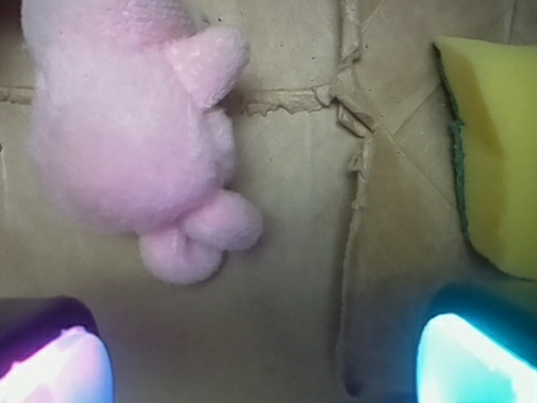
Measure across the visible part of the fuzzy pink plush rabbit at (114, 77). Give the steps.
Actual size ≈ 4.0 cm
Endpoints: (36, 84), (243, 67)
Apparent size = √((243 - 36)² + (84 - 67)²) = 208 px
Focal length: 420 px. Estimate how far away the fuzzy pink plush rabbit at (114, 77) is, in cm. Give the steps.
Depth = focal length × actual size / apparent size = 420 × 4.0 / 208 = 8.1 cm
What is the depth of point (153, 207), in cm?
8.0
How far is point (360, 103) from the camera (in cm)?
11.1
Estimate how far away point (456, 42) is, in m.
0.104
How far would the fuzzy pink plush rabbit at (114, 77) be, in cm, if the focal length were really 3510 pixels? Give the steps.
Depth = focal length × actual size / apparent size = 3510 × 4.0 / 208 = 67.5 cm
